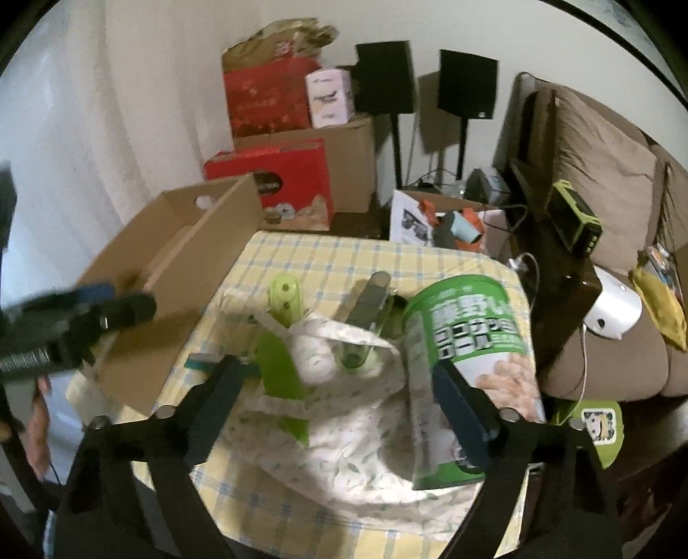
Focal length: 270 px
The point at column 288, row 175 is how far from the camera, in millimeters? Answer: 599 millimeters or so.
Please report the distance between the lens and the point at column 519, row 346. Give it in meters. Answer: Roughly 0.14 meters from the viewpoint.
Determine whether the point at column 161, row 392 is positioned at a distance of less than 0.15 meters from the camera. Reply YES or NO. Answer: NO
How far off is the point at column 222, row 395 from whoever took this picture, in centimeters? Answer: About 8 centimeters.
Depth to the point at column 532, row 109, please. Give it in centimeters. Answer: I'd estimate 58 centimeters.
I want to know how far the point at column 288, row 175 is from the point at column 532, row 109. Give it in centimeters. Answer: Around 87 centimeters, point to point.
